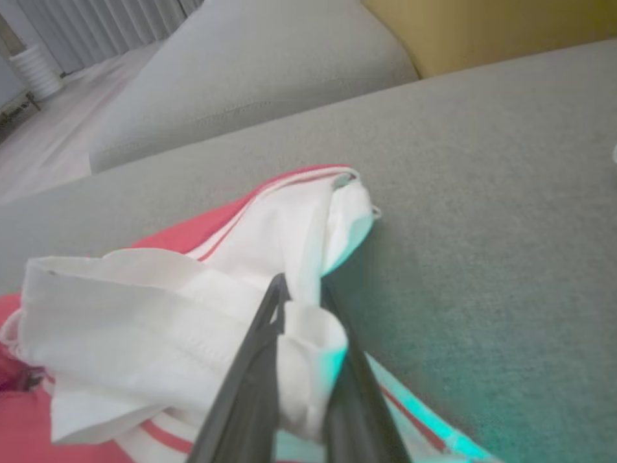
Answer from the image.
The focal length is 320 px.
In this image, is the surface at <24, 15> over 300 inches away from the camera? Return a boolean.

false

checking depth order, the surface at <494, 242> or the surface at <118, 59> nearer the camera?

the surface at <494, 242>

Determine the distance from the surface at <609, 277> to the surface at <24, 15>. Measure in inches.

174.5 inches

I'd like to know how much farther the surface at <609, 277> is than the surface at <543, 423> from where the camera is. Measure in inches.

1.0 inches

